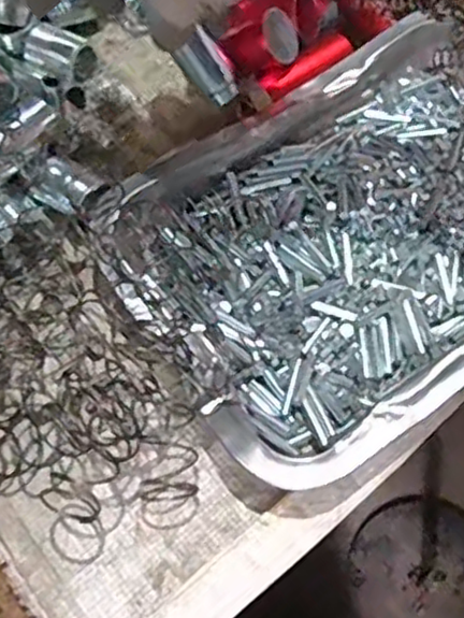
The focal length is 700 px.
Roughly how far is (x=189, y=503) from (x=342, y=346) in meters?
0.098

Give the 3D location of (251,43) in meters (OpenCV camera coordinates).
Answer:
(0.012, -0.151, 0.392)

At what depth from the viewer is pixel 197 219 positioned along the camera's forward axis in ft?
1.222

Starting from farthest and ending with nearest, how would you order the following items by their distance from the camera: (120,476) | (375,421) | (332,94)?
1. (332,94)
2. (120,476)
3. (375,421)

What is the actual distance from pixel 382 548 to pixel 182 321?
59.8 cm

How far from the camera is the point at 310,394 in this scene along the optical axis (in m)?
0.322

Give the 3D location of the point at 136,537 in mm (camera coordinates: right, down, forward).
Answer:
(-39, 98, 317)

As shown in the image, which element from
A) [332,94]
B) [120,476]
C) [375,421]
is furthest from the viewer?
[332,94]

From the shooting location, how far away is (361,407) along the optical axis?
0.317 meters

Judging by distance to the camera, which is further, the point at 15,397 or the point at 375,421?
the point at 15,397

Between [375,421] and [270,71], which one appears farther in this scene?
[270,71]

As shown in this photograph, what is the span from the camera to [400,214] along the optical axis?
0.354 metres

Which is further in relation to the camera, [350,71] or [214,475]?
[350,71]

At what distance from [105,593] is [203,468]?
0.062m

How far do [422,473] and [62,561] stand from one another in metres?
0.638

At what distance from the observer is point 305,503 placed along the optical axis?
0.309m

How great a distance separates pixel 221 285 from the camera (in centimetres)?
35.4

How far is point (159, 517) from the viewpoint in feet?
1.047

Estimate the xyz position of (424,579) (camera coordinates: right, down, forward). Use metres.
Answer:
(0.226, 0.313, 0.809)

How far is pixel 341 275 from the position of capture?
34.8cm

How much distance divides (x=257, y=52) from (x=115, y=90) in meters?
0.092

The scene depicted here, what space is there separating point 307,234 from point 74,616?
0.651 feet

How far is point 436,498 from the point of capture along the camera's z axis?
852 millimetres
